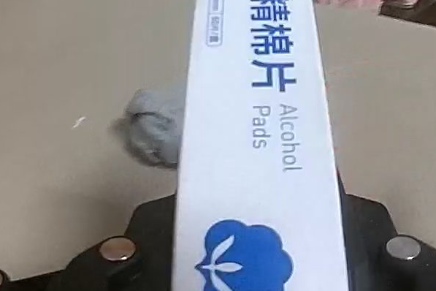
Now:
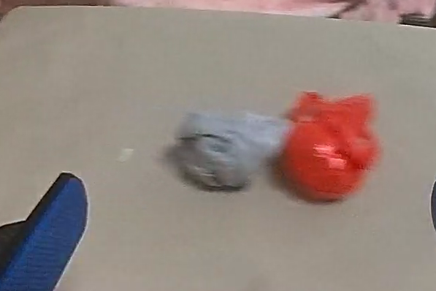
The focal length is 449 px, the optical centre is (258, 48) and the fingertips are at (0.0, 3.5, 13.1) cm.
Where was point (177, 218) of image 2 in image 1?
[118, 190]
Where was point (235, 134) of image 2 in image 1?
[177, 114]
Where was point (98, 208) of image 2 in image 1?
[47, 173]
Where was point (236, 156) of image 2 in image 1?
[176, 135]
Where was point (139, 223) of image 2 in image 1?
[82, 192]
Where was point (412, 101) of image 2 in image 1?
[371, 95]
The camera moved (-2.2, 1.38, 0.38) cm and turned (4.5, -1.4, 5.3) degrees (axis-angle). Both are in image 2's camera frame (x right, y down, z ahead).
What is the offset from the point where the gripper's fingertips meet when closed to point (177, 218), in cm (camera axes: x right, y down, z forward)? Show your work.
In image 1: (118, 190)
Lens distortion: too large to triangulate
Depth by eye ≈ 25.2 cm
Right of the camera ≈ -4.8 cm
Down from the camera ≈ 10.1 cm
From the fingertips = (right, down, depth) − fingertips = (-4.8, 10.1, 25.2) − (0.0, 3.5, 13.1) = (-4.8, 6.6, 12.1) cm
Between the fingers? no
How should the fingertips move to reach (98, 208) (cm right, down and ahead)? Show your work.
In image 1: (47, 173)
Lens distortion: too large to triangulate
Depth by eye ≈ 25.2 cm
Right of the camera ≈ -9.9 cm
Down from the camera ≈ 9.8 cm
From the fingertips = (right, down, depth) − fingertips = (-9.9, 9.8, 25.2) − (0.0, 3.5, 13.1) = (-9.9, 6.3, 12.1) cm
Between the fingers? no
